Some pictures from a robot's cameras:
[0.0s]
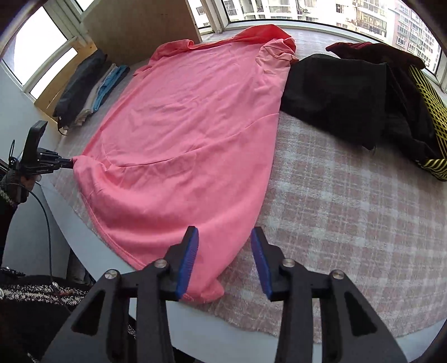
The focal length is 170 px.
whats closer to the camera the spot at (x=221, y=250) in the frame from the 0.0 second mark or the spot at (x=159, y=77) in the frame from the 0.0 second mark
the spot at (x=221, y=250) in the frame from the 0.0 second mark
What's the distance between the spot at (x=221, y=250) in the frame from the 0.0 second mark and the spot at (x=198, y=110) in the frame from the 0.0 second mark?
roughly 0.215 metres
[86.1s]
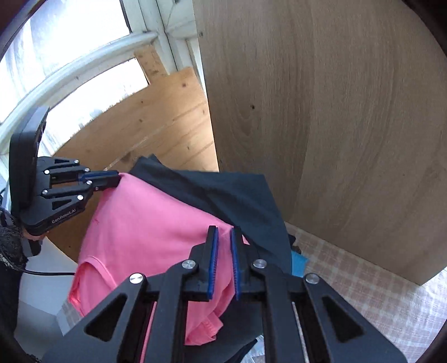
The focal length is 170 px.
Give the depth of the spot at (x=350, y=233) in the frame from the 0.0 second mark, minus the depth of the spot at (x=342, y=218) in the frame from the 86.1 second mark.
-0.083 metres
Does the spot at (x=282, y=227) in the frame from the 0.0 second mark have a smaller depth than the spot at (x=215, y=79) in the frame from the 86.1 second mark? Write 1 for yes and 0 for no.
1
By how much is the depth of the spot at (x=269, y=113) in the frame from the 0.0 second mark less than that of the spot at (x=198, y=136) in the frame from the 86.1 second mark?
0.143 metres
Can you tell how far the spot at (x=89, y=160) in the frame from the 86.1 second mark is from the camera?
roughly 0.233 metres
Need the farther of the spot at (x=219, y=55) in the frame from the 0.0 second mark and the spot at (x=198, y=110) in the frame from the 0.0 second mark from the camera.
the spot at (x=219, y=55) in the frame from the 0.0 second mark
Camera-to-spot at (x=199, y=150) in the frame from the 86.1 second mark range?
roughly 0.374 metres
